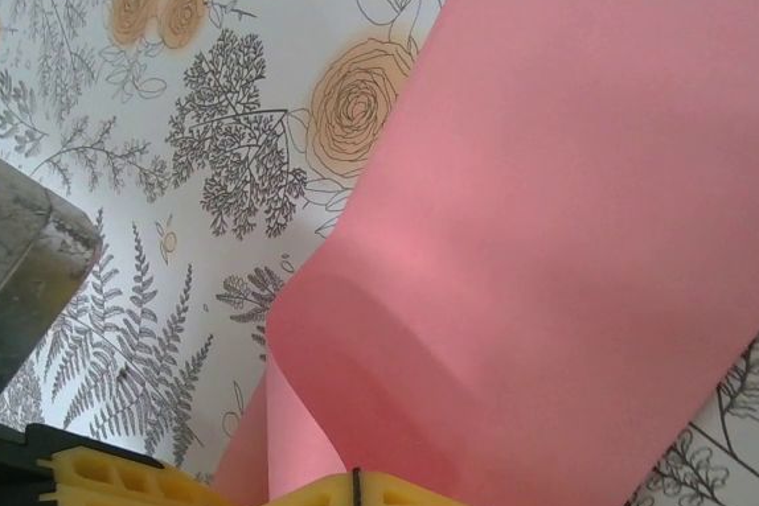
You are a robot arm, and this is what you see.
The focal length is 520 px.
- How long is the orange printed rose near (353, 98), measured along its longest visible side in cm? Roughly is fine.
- 4 cm
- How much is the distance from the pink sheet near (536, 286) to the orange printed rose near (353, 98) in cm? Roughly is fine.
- 8 cm
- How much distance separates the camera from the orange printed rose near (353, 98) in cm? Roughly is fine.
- 15 cm
